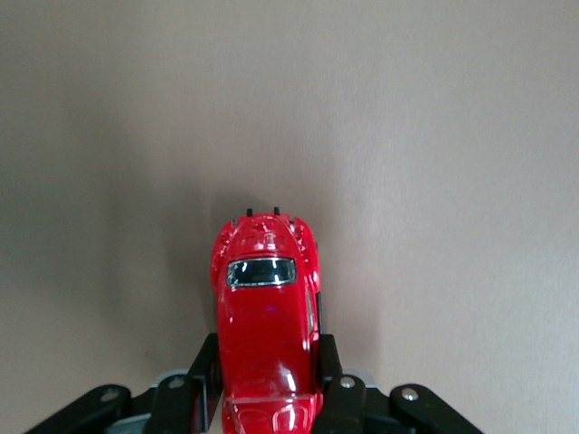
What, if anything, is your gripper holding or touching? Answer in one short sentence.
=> My gripper is holding a red toy car between its black fingers.
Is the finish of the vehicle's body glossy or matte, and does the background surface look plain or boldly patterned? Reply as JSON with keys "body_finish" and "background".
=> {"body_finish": "glossy", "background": "plain"}
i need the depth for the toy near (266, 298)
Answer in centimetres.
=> Close to 12.6 cm.
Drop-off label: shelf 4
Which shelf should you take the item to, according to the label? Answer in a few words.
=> Shelf 4
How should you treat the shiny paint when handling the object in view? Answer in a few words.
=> Grip gently to avoid scratches.
